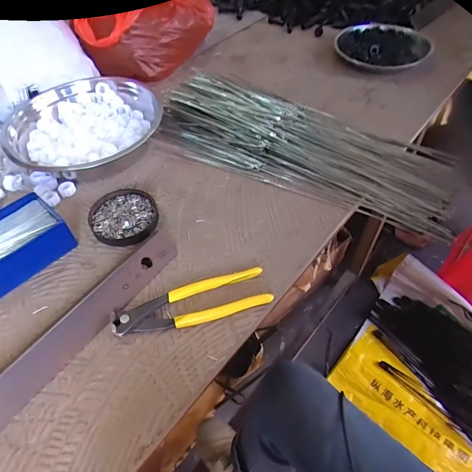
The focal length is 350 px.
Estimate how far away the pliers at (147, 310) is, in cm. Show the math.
Edge pixels: (116, 336), (268, 293)
True size across the view ≈ 16.9 cm
Apparent size = sqrt((268 - 116)^2 + (336 - 293)^2) = 158 px
Distance = focal length * true size / apparent size = 350 * 16.9 / 158 = 37.4 cm
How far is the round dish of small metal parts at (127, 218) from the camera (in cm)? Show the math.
Edge pixels: (87, 217), (158, 217)
True size across the view ≈ 9.4 cm
Apparent size = 158 - 87 = 71 px
Distance = focal length * true size / apparent size = 350 * 9.4 / 71 = 46.3 cm
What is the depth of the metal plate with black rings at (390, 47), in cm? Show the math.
Edge pixels: (334, 41), (432, 51)
True size across the view ≈ 20.7 cm
Apparent size = sqrt((432 - 334)^2 + (51 - 41)^2) = 99 px
Distance = focal length * true size / apparent size = 350 * 20.7 / 99 = 73.2 cm
